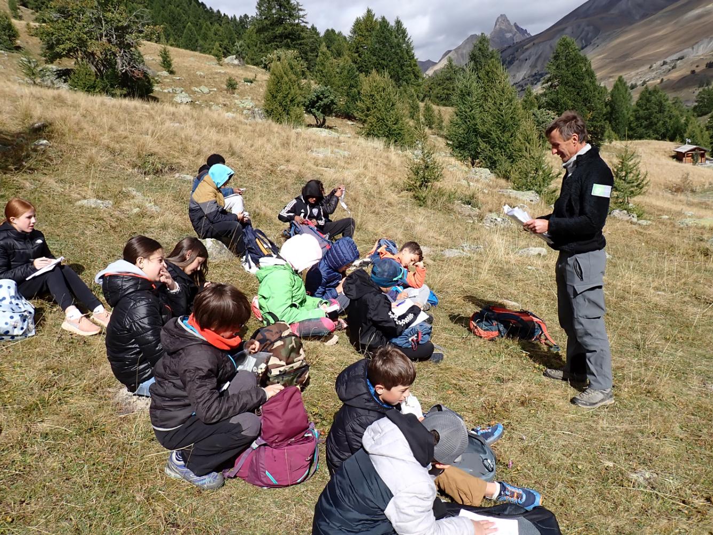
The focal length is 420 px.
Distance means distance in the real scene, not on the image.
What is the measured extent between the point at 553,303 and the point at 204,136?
946 centimetres

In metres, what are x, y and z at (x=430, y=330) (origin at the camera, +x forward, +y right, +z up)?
(4.18, 0.75, -0.64)

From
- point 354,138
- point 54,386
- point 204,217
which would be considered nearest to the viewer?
point 54,386

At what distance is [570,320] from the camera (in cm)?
372

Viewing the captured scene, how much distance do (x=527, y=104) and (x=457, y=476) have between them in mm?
37471

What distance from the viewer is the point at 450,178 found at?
1355cm

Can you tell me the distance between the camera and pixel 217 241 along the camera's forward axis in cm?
621

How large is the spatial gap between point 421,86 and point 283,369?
4770cm

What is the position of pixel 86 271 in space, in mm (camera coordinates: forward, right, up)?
(5188, -3311, -49)

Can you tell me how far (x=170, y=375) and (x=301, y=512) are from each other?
117cm

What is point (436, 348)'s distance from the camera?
4.48m

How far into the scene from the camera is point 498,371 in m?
4.16

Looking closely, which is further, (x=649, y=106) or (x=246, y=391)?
(x=649, y=106)

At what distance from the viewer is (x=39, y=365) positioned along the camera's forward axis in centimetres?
353

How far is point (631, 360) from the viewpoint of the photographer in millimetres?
4524

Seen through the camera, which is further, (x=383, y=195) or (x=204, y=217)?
(x=383, y=195)

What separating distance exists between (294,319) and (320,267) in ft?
3.27

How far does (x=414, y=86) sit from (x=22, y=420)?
1842 inches

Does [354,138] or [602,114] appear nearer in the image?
[354,138]

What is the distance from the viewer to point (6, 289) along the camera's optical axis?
12.5 feet

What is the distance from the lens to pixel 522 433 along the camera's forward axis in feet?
10.8

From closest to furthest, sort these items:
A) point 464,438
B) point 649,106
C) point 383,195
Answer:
1. point 464,438
2. point 383,195
3. point 649,106

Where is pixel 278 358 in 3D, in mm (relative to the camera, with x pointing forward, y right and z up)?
(3468, -642, -754)
